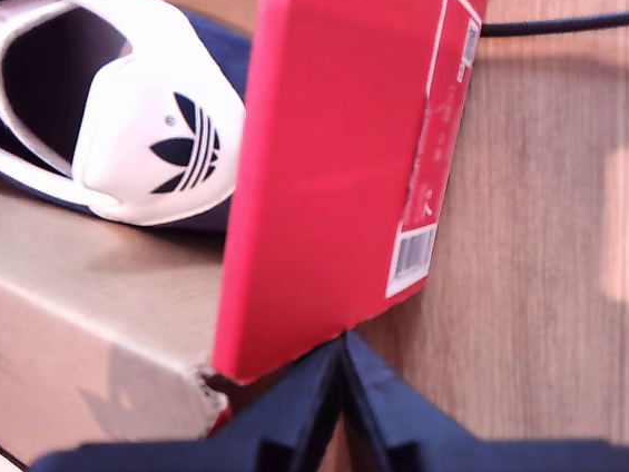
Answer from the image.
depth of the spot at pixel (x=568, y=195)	162 millimetres
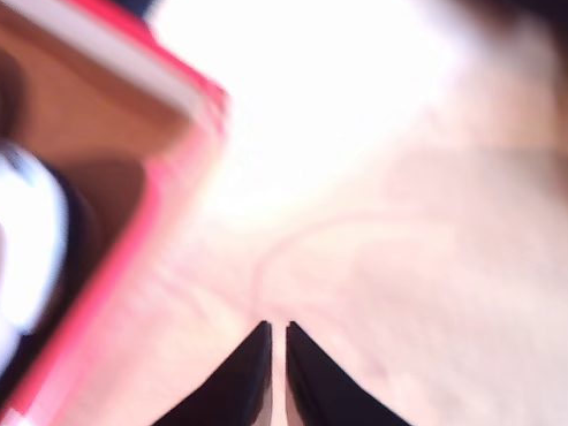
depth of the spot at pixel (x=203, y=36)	296 millimetres
